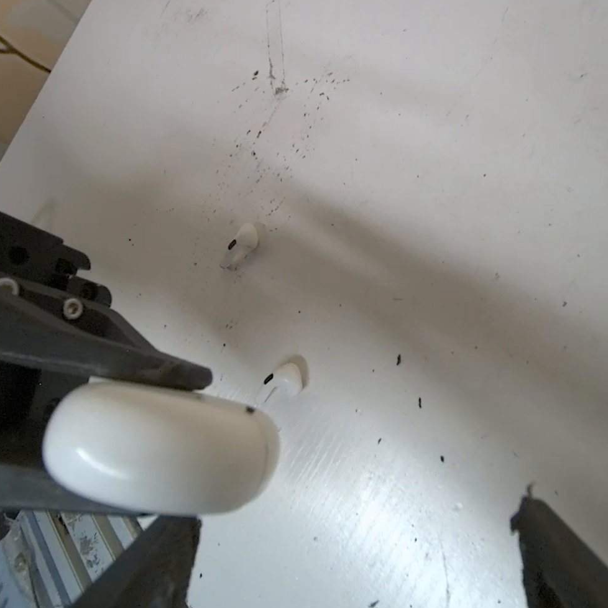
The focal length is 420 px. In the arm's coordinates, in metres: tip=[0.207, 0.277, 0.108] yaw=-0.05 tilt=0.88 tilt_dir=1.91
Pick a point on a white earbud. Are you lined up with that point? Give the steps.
White earbud: at (242, 244)
Where the gripper would land if it went straight down: (449, 483)
Gap right in the picture ≈ -0.115 m
Gap up in the picture ≈ 0.124 m
Picture right, in the arm's axes = (cos(yaw), sin(yaw)) = (cos(-0.05), sin(-0.05)) = (0.999, -0.050)
Picture up, in the arm's axes = (-sin(yaw), cos(yaw)) = (0.050, 0.999)
Move = gap right * picture right + gap up * picture up = -0.115 * (0.999, -0.050) + 0.124 * (0.050, 0.999) = (-0.109, 0.130) m
Goal = tip + move = (0.207, 0.277) + (-0.109, 0.130) = (0.098, 0.407) m
Distance to move = sqrt((-0.109)^2 + 0.130^2) = 0.170 m
Lined up (within 0.02 m)? 0.170 >= 0.02, so no
